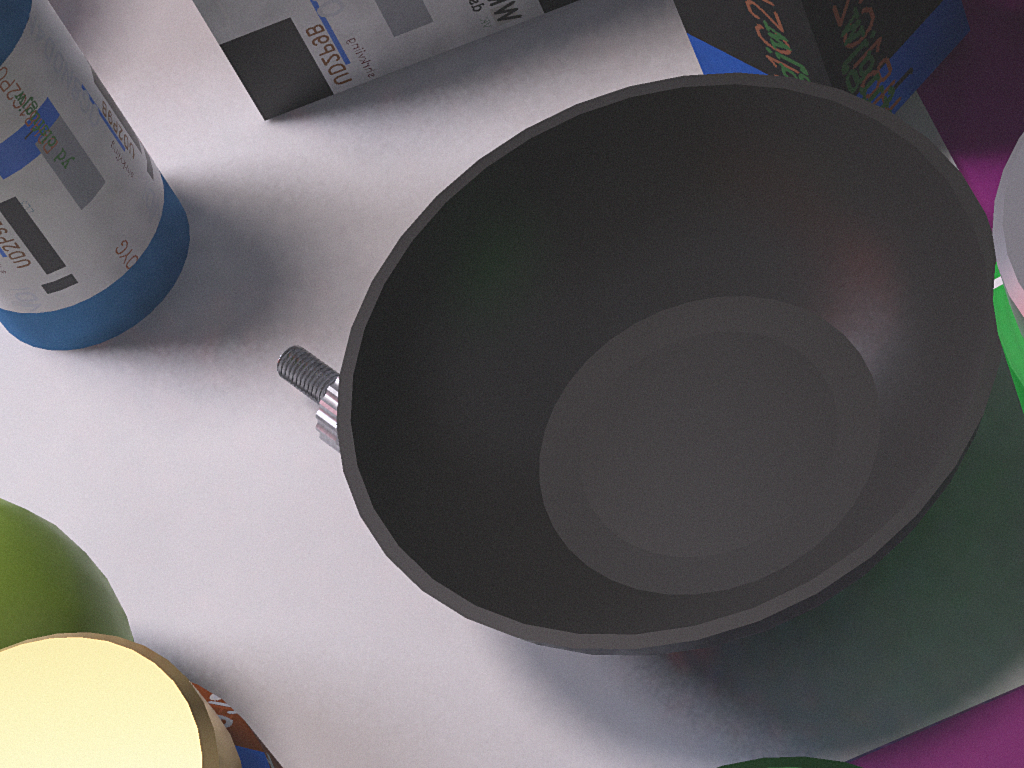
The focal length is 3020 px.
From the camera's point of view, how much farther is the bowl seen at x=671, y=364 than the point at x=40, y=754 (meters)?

Approx. 0.143 m

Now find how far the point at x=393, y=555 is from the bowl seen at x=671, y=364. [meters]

Approx. 0.082 m

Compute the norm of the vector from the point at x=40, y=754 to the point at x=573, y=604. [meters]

Approx. 0.138 m

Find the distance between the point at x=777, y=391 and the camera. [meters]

Approx. 0.606 m

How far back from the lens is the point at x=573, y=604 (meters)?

Approx. 0.582 m

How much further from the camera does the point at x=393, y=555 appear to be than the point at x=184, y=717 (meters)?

Approx. 0.099 m

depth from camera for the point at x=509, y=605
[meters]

Approx. 0.574 m

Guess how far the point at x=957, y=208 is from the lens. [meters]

Approx. 0.576 m

